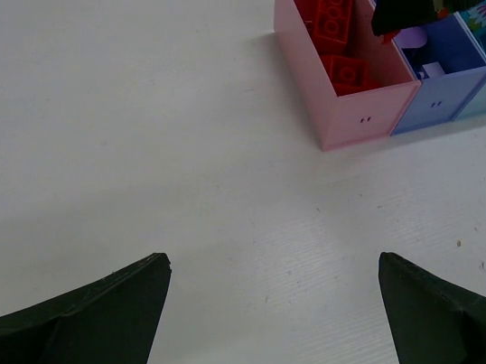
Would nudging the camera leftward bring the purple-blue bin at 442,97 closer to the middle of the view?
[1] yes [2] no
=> 2
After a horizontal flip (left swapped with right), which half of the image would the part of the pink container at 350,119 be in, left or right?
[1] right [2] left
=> 2
